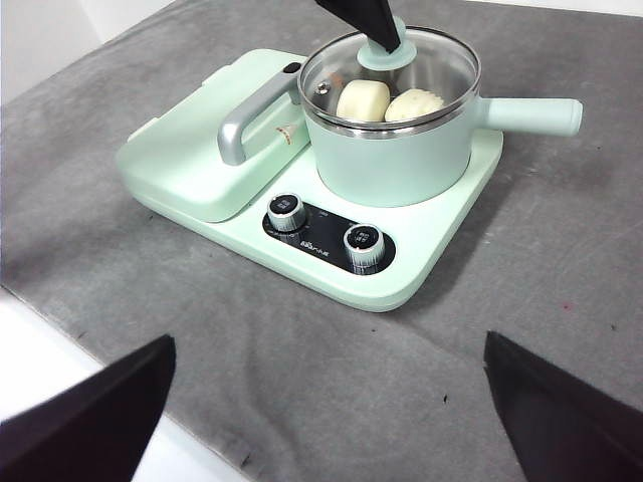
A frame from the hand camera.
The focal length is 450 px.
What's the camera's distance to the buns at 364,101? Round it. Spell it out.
Forty-one centimetres.
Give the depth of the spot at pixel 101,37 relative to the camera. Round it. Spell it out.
One hundred forty-seven centimetres.
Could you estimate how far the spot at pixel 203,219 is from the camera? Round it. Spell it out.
Forty-three centimetres.
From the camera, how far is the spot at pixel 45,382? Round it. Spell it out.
Forty-two centimetres.
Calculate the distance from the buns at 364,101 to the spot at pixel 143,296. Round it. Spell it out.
Twenty-nine centimetres.
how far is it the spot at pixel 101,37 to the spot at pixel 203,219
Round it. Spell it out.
One hundred thirty-six centimetres.
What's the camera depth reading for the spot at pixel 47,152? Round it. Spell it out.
Sixty-seven centimetres.
